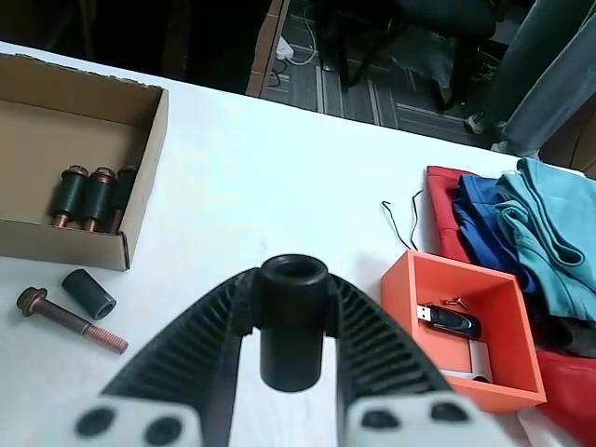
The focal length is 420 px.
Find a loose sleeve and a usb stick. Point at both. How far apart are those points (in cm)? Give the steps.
Loose sleeve: pixel (90, 294), depth ~ 28.3 cm
Usb stick: pixel (447, 319), depth ~ 34.9 cm
Offset in the image plane ~ 26.4 cm
Depth offset = 34.9 - 28.3 = 6.6 cm
Total distance = sqrt(offset in the image plane**2 + depth offset**2) = sqrt(26.4**2 + 6.6**2) = 27.2 cm
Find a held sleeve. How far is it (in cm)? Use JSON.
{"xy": [291, 326], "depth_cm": 13.1}
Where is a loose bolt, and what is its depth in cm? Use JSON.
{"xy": [70, 319], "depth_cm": 27.4}
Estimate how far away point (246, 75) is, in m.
0.983
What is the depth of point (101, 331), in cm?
27.7
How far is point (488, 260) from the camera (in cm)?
36.9
